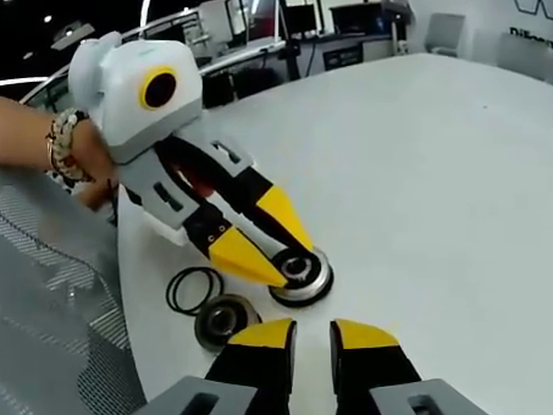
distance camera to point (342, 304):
154 mm.
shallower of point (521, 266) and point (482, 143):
Point (521, 266).
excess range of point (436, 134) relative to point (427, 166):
47 mm.
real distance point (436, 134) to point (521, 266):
221 mm.
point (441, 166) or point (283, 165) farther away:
Point (283, 165).
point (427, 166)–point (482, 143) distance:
112 mm.
